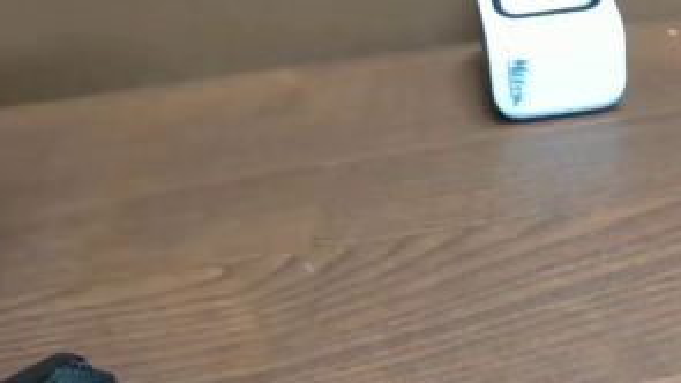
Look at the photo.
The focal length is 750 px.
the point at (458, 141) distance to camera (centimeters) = 48.1
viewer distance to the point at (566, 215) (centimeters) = 39.7
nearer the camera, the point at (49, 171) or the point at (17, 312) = point at (17, 312)
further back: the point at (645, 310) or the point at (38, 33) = point at (38, 33)
